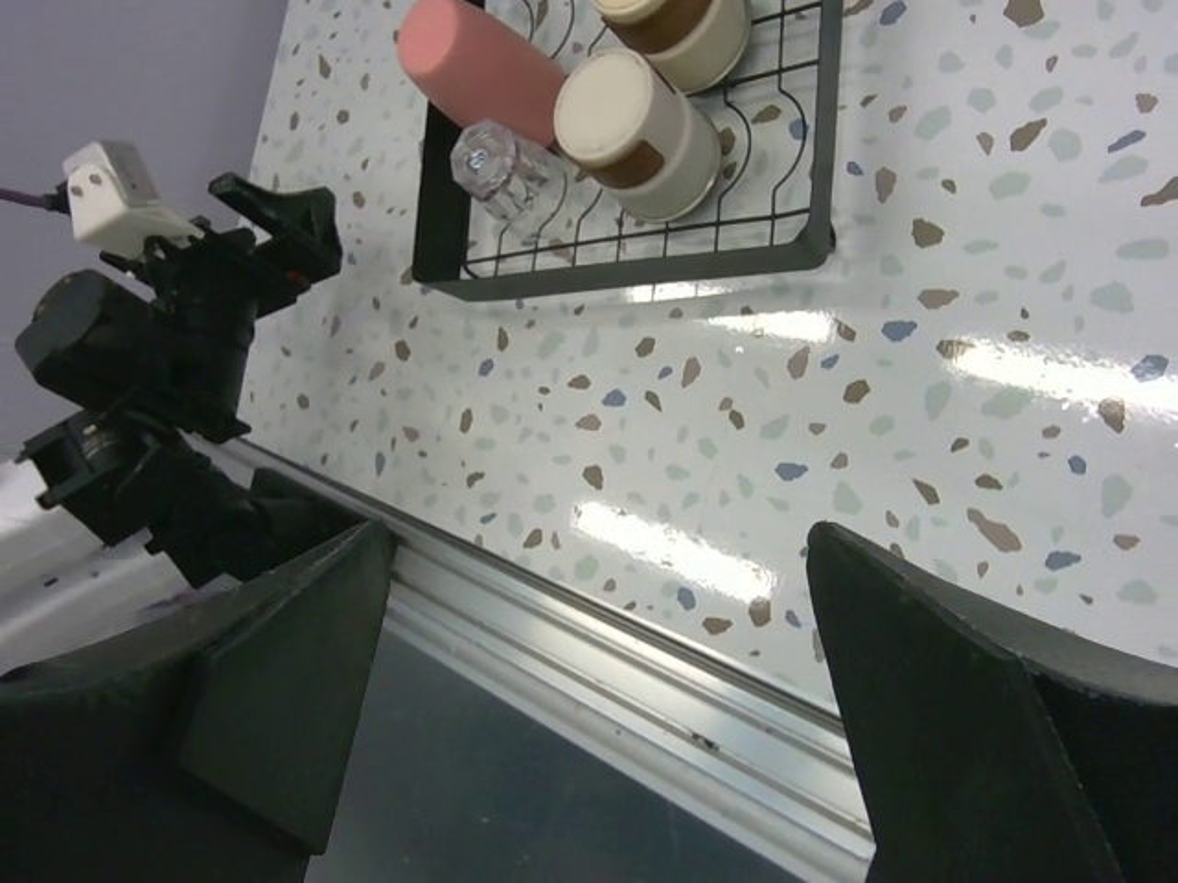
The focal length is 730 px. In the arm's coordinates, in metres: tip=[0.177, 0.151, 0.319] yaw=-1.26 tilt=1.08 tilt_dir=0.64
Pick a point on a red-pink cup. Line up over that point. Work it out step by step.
Red-pink cup: at (472, 65)
Going straight down, the gripper lands at: (883, 537)
Error right in the image: about -0.206 m
Error up in the image: about 0.293 m
Image right, in the arm's axes = (cos(yaw), sin(yaw)) = (cos(-1.26), sin(-1.26)) = (0.306, -0.952)
Image up, in the arm's axes = (-sin(yaw), cos(yaw)) = (0.952, 0.306)
Move = error right * image right + error up * image up = -0.206 * (0.306, -0.952) + 0.293 * (0.952, 0.306) = (0.216, 0.286) m
Goal = tip + move = (0.177, 0.151) + (0.216, 0.286) = (0.393, 0.437) m
Length of the move = sqrt(0.216^2 + 0.286^2) = 0.358 m
Lined up to begin with (within 0.02 m)? 0.358 >= 0.02, so no
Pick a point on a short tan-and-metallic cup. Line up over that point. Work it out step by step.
Short tan-and-metallic cup: at (632, 129)
Going straight down, the gripper lands at: (883, 537)
Error right in the image: about -0.096 m
Error up in the image: about 0.218 m
Image right, in the arm's axes = (cos(yaw), sin(yaw)) = (cos(-1.26), sin(-1.26)) = (0.306, -0.952)
Image up, in the arm's axes = (-sin(yaw), cos(yaw)) = (0.952, 0.306)
Move = error right * image right + error up * image up = -0.096 * (0.306, -0.952) + 0.218 * (0.952, 0.306) = (0.178, 0.158) m
Goal = tip + move = (0.177, 0.151) + (0.178, 0.158) = (0.355, 0.309) m
Length of the move = sqrt(0.178^2 + 0.158^2) = 0.238 m
Lined up to begin with (within 0.02 m)? 0.238 >= 0.02, so no
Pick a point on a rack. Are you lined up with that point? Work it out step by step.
Rack: at (762, 221)
Going straight down, the gripper lands at: (883, 537)
Error right in the image: about -0.063 m
Error up in the image: about 0.201 m
Image right, in the arm's axes = (cos(yaw), sin(yaw)) = (cos(-1.26), sin(-1.26)) = (0.306, -0.952)
Image up, in the arm's axes = (-sin(yaw), cos(yaw)) = (0.952, 0.306)
Move = error right * image right + error up * image up = -0.063 * (0.306, -0.952) + 0.201 * (0.952, 0.306) = (0.172, 0.121) m
Goal = tip + move = (0.177, 0.151) + (0.172, 0.121) = (0.349, 0.272) m
Length of the move = sqrt(0.172^2 + 0.121^2) = 0.210 m
Lined up (within 0.02 m)? 0.210 >= 0.02, so no
